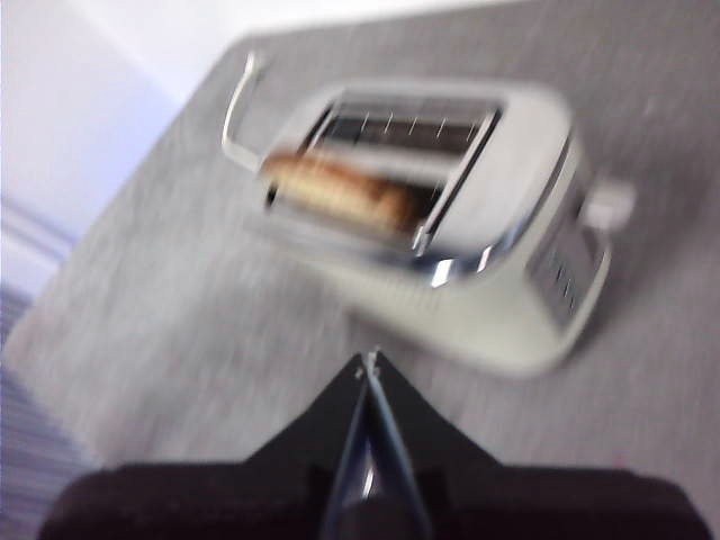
[INFO] the toaster at (473, 225) depth (from camera): 11 in
[INFO] line length the toaster at (473, 225) to the spot at pixel (362, 452): 8 in
[INFO] the spot at pixel (20, 111) distance to camera: 47 in
[INFO] the spot at pixel (36, 402) camera depth: 29 in
[INFO] the spot at pixel (309, 68) camera range: 33 in
[INFO] nearest pick (the spot at pixel (437, 74), the spot at pixel (521, 231)): The spot at pixel (521, 231)
